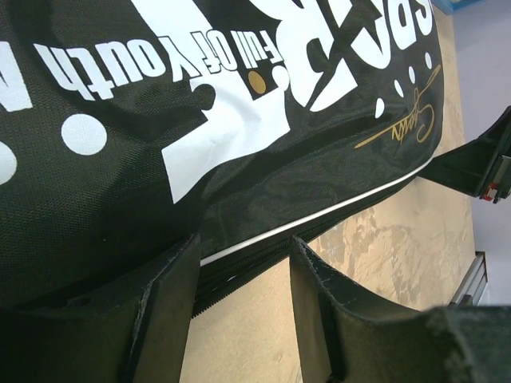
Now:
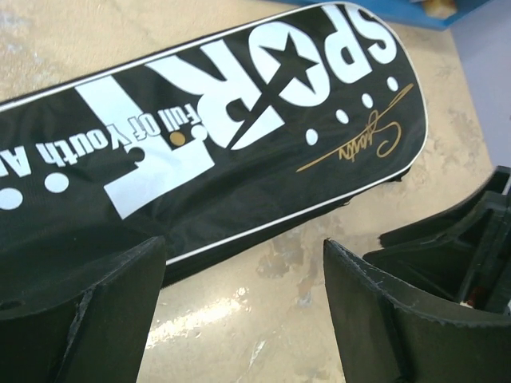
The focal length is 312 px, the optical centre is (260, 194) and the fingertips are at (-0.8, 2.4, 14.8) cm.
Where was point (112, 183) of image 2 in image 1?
[174, 143]
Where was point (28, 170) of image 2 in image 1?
[26, 100]
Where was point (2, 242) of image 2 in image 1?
out of view
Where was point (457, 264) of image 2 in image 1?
out of view
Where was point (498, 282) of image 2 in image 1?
out of view
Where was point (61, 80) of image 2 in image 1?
out of view
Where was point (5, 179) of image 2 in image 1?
out of view
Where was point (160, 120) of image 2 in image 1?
[235, 47]
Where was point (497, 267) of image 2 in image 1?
out of view
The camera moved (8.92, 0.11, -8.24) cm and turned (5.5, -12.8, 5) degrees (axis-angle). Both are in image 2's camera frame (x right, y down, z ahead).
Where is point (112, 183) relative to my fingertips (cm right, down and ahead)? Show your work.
Same point in image 1: (174, 143)
Lens distortion: small
Without the rotation = (174, 143) rotated by (-5.5, 12.8, -5) degrees = (244, 179)
Shift in x = 244 − 112 = 132 px
Pixels from centre = 244 − 260 = -16 px
Depth = (focal length × move right − pixels from centre × move ahead) / shift = (312 × 8.92 − (-16) × (-8.24)) / 132 = (2783.04 − 131.84) / 132 = 2651.2 / 132 = 20.1 cm
Right of the camera = (x − centre x) × depth / focal length = (112 − 260) × 20.1 / 312 = -9.5 cm
Down from the camera = (y − centre y) × depth / focal length = (183 − 194) × 20.1 / 312 = -0.7 cm
From the fingertips = (right, down, depth) − fingertips = (-9.5, -0.7, 20.1) − (-0.8, 2.4, 14.8) = (-8.7, -3.1, 5.3) cm
If I closed now, would that point be between the fingertips? no
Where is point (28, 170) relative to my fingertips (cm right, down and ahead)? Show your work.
Same point in image 1: (26, 100)
Lens distortion: small
Without the rotation = (26, 100) rotated by (-5.5, 12.8, -5) degrees = (119, 156)
Shift in x = 119 − 28 = 91 px
Pixels from centre = 119 − 260 = -141 px
Depth = (focal length × move right − pixels from centre × move ahead) / shift = (312 × 8.92 − (-141) × (-8.24)) / 91 = (2783.04 − 1161.84) / 91 = 1621.2 / 91 = 17.8 cm
Right of the camera ≈ -13.4 cm
Down from the camera ≈ -1.4 cm
From the fingertips = (right, down, depth) − fingertips = (-13.4, -1.4, 17.8) − (-0.8, 2.4, 14.8) = (-12.6, -3.8, 3.0) cm
If I closed now, would that point be between the fingertips? no
